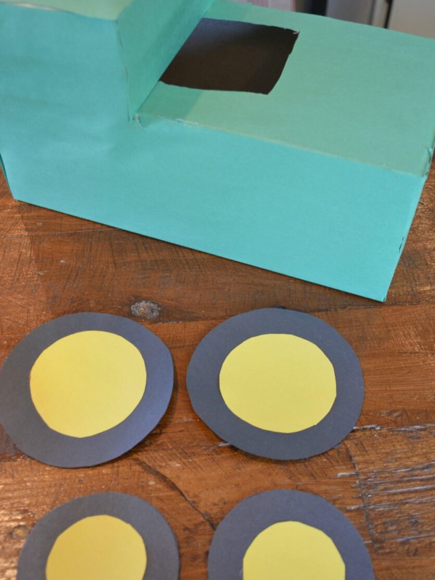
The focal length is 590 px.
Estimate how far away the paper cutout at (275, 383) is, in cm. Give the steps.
Endpoints: (186, 383), (364, 383)
True size: about 14.0 cm
Apparent size = 364 - 186 = 178 px
Distance from the camera = focal length * true size / apparent size = 590 * 14.0 / 178 = 46.4 cm
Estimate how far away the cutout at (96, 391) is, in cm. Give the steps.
Endpoints: (0, 390), (173, 390)
True size: about 13.9 cm
Apparent size = 173 - 0 = 173 px
Distance from the camera = focal length * true size / apparent size = 590 * 13.9 / 173 = 47.4 cm
